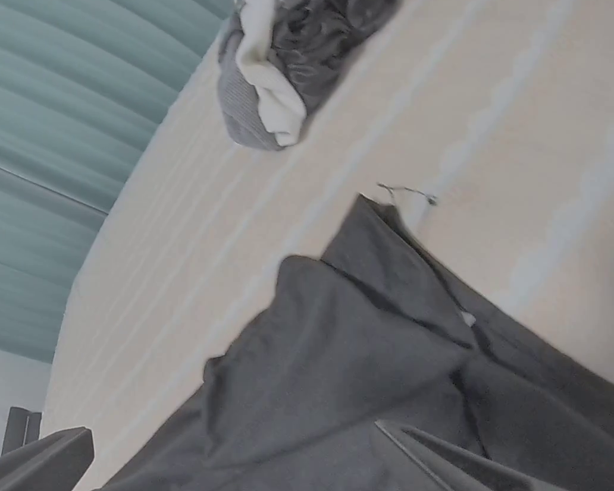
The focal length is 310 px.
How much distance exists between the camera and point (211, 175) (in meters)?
0.440

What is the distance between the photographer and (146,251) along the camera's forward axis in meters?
0.530

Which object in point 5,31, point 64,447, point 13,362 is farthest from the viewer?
point 13,362

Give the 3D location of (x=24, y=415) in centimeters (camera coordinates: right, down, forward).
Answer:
(-210.0, 130.6, 147.9)

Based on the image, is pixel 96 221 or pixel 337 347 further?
pixel 96 221

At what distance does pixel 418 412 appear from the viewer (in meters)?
0.128

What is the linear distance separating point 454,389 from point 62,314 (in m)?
2.441

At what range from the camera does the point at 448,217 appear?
17.6 cm

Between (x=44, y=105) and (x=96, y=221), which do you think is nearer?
(x=44, y=105)

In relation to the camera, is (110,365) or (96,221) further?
(96,221)

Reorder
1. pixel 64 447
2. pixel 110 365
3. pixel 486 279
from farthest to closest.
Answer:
1. pixel 110 365
2. pixel 486 279
3. pixel 64 447

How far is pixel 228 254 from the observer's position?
31.6cm

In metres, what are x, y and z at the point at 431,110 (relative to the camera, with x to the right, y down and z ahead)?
(0.091, -0.095, 0.214)

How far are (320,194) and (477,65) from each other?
15.4 centimetres

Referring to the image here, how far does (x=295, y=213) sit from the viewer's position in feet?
0.886

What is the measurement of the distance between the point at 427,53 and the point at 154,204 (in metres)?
0.588

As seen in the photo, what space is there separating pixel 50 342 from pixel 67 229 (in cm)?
113.1

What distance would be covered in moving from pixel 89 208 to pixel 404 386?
183.5 cm

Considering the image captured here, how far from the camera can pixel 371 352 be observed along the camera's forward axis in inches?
6.03

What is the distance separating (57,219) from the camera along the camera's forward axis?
4.538ft

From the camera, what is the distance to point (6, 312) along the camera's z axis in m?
1.486

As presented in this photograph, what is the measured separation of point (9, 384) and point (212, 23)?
284.9 cm

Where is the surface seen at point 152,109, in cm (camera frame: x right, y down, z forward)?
(-72.7, -69.6, 133.9)
